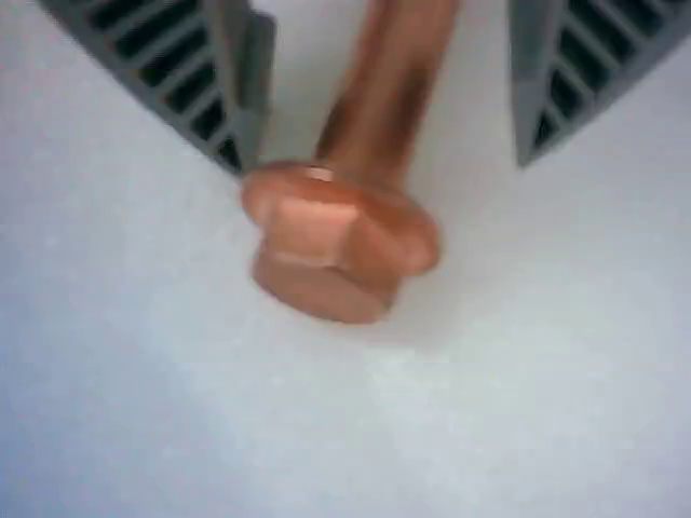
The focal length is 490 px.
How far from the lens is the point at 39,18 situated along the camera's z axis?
135mm

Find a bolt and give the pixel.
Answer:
(340,254)

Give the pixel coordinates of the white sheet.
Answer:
(518, 410)
